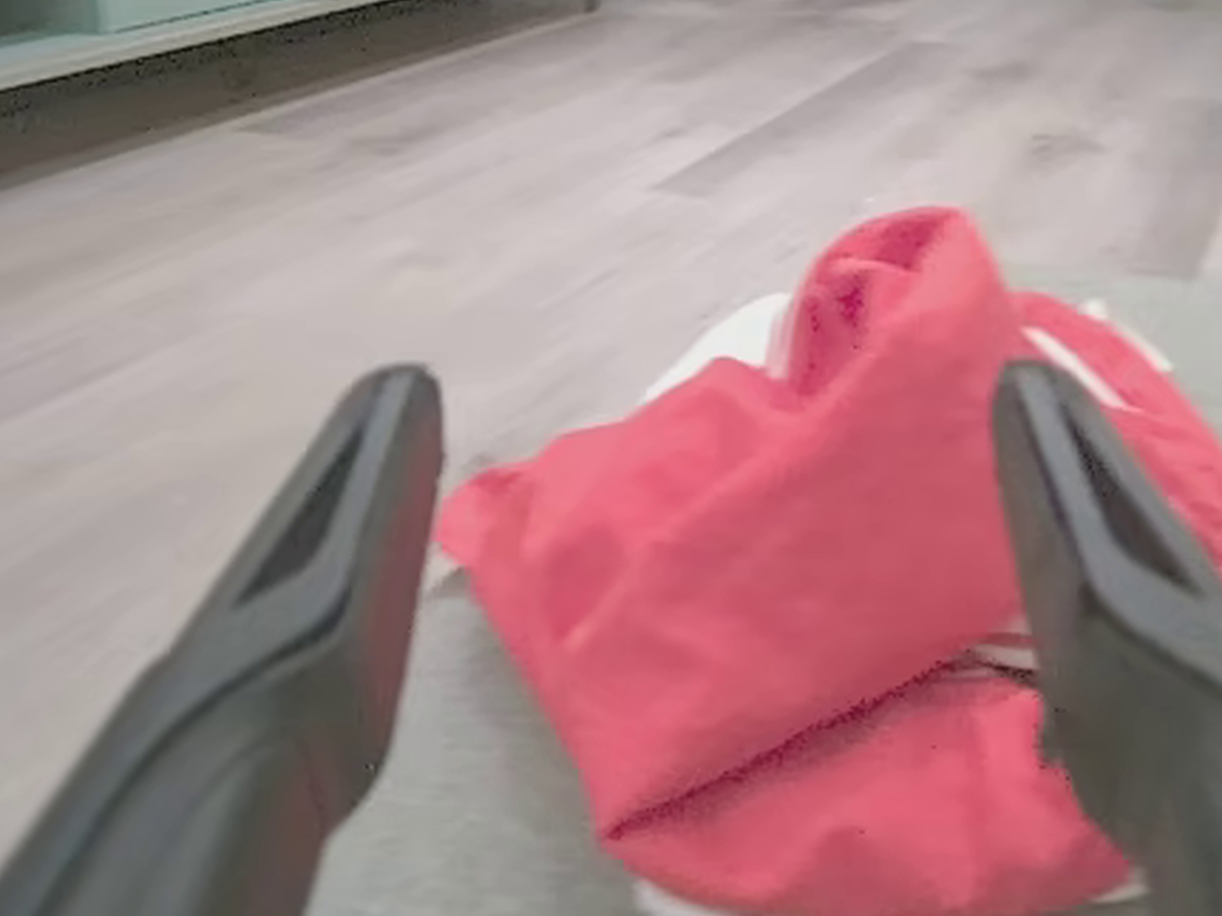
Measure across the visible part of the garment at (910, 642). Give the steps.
True span ≈ 12.9 cm
Edge pixels: (726, 361), (1081, 901)
Apparent span = √((1081 - 726)² + (901 - 361)²) = 646 px
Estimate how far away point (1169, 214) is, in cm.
180.3
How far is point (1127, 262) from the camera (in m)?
1.629
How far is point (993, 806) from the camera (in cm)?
22.7
